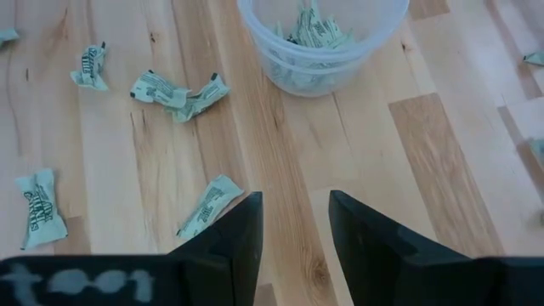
Operator: Say how far the tool tip is from the pale green sachet at pixel column 46, row 228.
Robot: 21.3 cm
